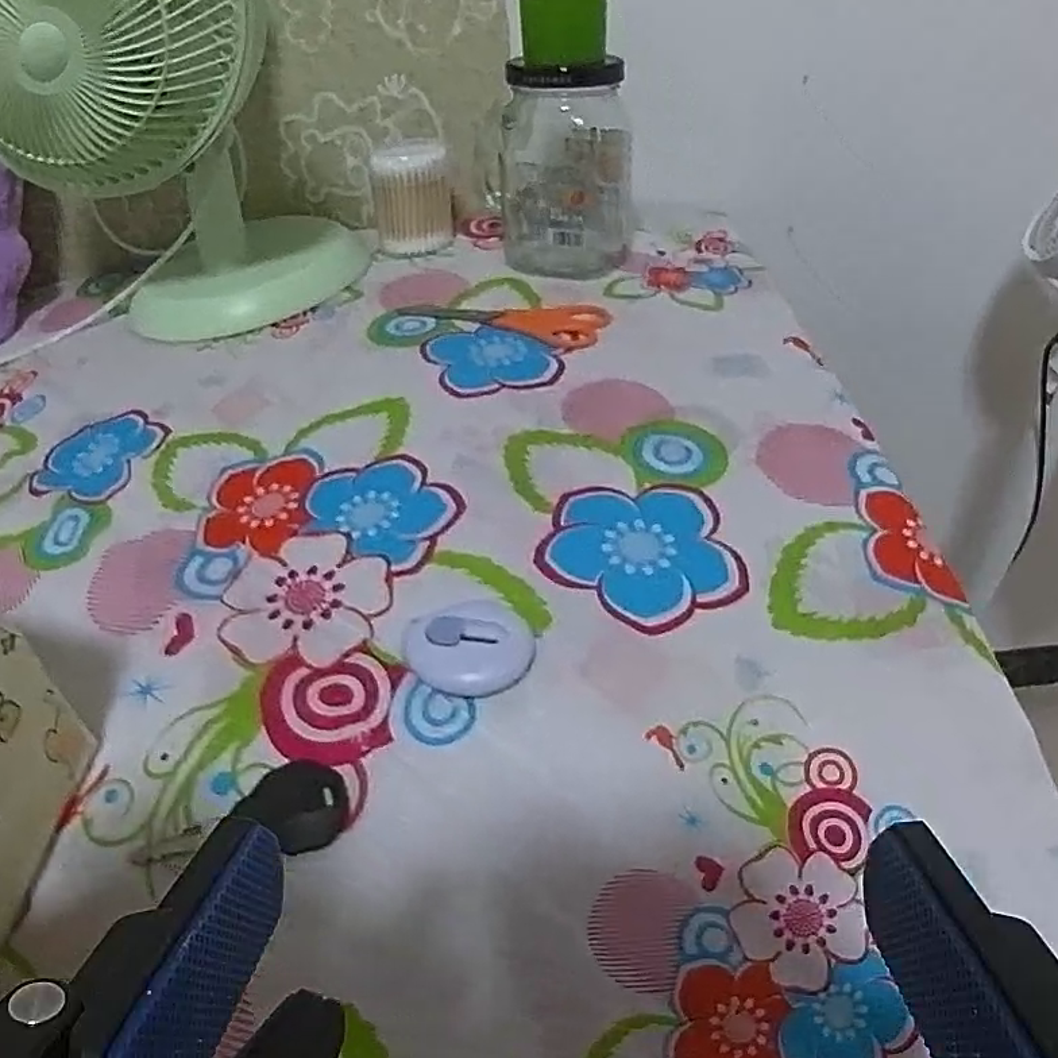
Any idea how wide the grey round gadget @ (x=477, y=648) is? Reply in plain English.

That'd be about 43 millimetres.

Checking: how far is the grey round gadget @ (x=477, y=648) from my camera right now? Reply in plain English.

Roughly 279 millimetres from the viewpoint.

